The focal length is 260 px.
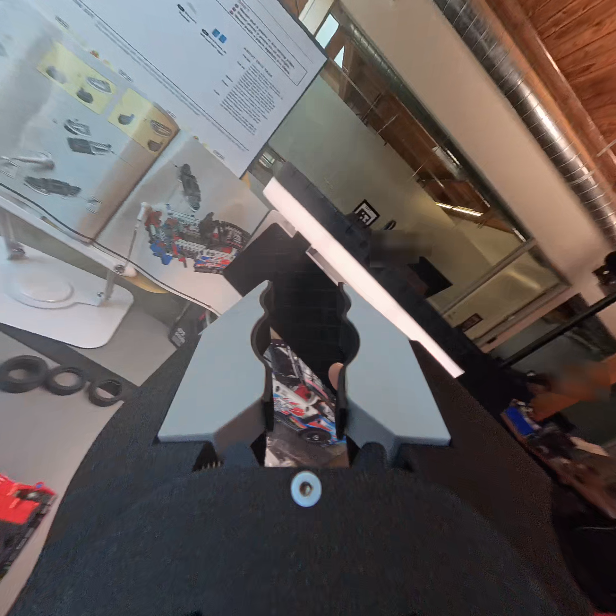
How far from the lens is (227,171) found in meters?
0.35

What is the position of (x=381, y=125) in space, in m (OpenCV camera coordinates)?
(1.021, -2.530, 3.585)

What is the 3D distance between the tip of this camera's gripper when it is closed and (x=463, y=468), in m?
0.11

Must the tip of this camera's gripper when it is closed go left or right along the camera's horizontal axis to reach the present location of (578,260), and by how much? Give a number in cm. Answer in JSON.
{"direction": "right", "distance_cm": 370.6}

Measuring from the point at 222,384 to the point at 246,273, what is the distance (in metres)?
0.16

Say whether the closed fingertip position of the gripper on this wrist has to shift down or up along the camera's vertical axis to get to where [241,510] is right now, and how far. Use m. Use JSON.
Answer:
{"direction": "down", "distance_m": 0.051}

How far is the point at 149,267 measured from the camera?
352mm

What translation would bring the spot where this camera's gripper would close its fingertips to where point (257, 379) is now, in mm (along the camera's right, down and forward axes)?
(-15, 36, -76)

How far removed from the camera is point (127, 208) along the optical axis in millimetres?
331

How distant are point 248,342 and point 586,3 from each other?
13.087 ft

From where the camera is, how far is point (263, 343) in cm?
10.1

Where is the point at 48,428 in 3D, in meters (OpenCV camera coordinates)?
(-0.316, 0.147, 0.315)

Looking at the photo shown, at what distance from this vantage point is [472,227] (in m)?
3.91

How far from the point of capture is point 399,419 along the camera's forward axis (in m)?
0.07

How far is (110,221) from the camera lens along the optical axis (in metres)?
0.33

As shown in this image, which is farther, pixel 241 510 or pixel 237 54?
pixel 237 54

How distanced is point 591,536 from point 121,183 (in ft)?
11.96

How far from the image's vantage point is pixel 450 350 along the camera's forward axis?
0.596 feet

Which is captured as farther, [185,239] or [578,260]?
[578,260]

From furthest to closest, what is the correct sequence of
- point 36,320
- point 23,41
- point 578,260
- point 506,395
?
point 578,260
point 506,395
point 36,320
point 23,41

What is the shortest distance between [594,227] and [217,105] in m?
4.86

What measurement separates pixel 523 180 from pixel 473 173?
1.793 ft

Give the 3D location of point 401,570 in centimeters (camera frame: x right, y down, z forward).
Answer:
(1.5, 4.1, 4.0)

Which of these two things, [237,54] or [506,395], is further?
[506,395]

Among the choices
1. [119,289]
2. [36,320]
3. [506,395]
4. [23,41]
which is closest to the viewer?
[23,41]

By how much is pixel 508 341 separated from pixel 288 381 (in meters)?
5.14

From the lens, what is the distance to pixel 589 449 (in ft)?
7.53
